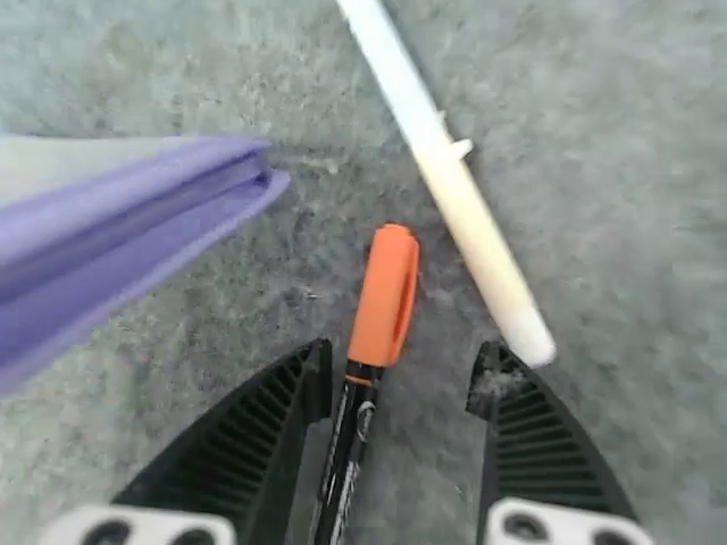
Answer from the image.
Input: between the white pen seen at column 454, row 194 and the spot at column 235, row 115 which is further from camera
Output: The spot at column 235, row 115.
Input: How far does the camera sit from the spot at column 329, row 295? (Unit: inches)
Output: Approx. 6.4 inches.
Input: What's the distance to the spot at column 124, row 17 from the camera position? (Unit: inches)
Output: Approx. 7.6 inches.
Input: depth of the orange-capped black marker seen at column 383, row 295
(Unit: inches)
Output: Approx. 5.8 inches.
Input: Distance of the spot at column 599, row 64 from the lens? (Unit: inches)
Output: Approx. 6.3 inches.
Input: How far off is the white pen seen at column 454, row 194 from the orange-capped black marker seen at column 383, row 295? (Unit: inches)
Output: Approx. 1.4 inches.
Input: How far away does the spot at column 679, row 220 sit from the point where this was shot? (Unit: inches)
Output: Approx. 5.8 inches.
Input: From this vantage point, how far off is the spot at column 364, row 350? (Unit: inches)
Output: Approx. 5.8 inches.
